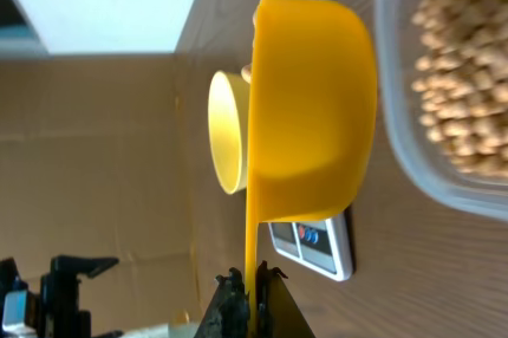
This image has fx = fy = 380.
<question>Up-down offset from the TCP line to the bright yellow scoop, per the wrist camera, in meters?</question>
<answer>0.048 up</answer>
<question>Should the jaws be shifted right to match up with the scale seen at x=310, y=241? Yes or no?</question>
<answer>Yes.</answer>
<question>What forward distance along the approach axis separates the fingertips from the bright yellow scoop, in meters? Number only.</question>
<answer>0.016</answer>
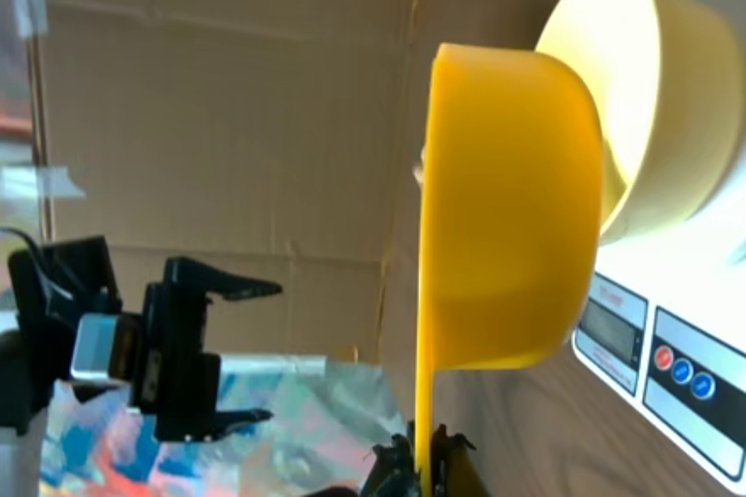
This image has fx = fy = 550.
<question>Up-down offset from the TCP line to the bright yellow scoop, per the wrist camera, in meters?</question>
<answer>0.055 up</answer>
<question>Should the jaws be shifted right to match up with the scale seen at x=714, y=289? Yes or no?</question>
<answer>Yes.</answer>
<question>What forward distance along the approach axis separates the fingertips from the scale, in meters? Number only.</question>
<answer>0.141</answer>
